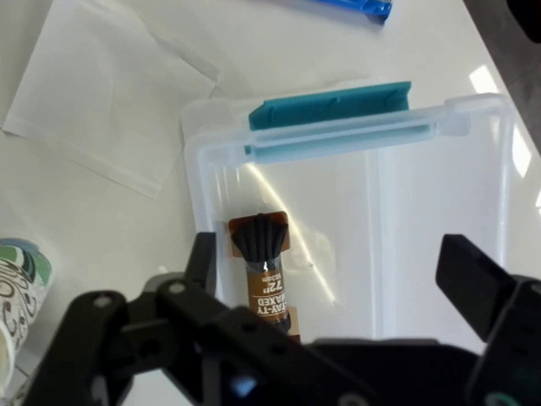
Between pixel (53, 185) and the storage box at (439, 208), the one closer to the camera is pixel (53, 185).
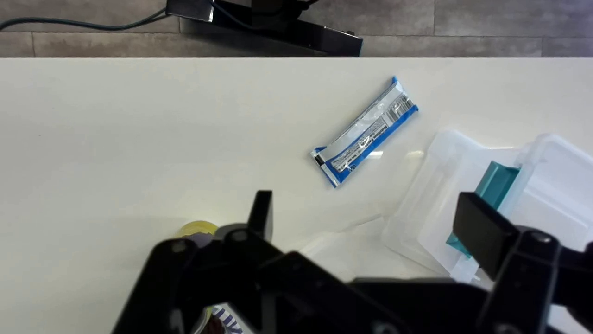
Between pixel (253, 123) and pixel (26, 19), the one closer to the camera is pixel (253, 123).
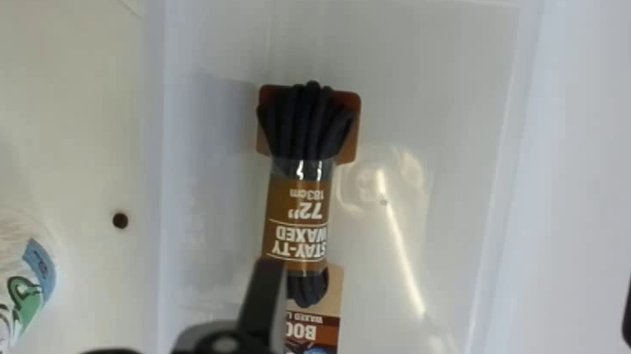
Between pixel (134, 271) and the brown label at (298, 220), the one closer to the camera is the brown label at (298, 220).
